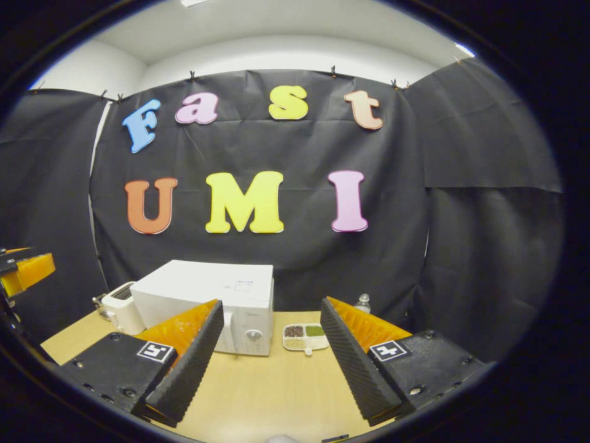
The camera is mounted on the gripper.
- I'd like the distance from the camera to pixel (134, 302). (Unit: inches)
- Pixel (134, 302) appears at a camera distance of 15.8 inches.
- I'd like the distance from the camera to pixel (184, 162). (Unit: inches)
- Pixel (184, 162) appears at a camera distance of 30.4 inches.
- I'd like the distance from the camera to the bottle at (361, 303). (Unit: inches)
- The bottle at (361, 303) appears at a camera distance of 21.3 inches.
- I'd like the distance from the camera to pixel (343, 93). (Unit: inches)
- Pixel (343, 93) appears at a camera distance of 33.0 inches.
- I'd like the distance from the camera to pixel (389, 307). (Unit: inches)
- Pixel (389, 307) appears at a camera distance of 36.7 inches.
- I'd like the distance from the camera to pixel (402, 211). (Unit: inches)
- Pixel (402, 211) appears at a camera distance of 34.7 inches.
